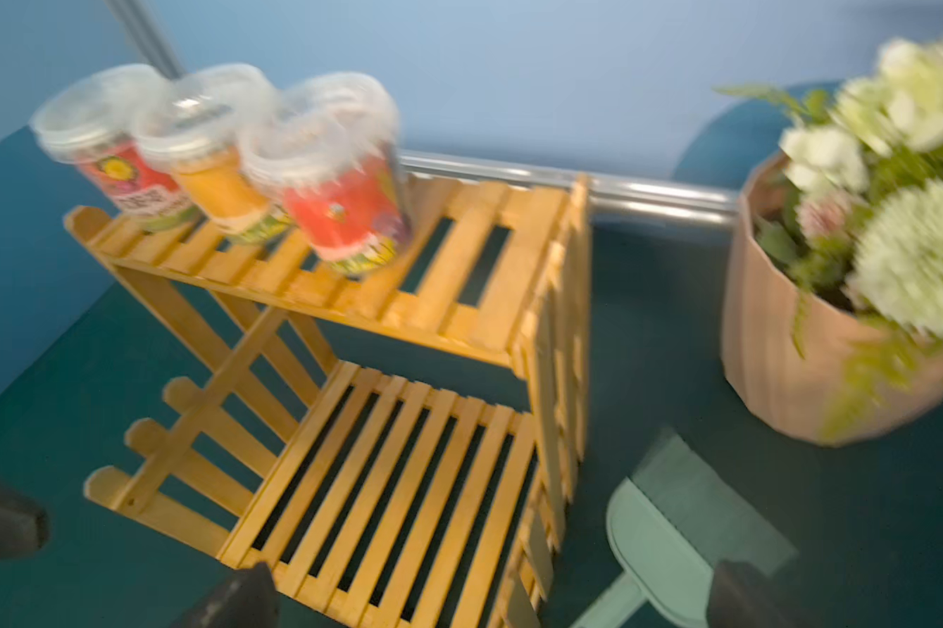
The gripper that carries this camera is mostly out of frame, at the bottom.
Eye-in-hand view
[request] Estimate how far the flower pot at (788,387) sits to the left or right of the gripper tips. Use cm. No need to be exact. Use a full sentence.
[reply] In the left-right direction, the flower pot at (788,387) is displaced from the claw by 24 cm right.
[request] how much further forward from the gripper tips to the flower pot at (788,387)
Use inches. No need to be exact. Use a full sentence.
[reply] The forward distance from the fingertips along the tool axis to the flower pot at (788,387) is 10 in.
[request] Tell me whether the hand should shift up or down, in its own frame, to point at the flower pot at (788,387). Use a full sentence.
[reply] To aim directly at the flower pot at (788,387), the end effector must shift, in its own frame, down.
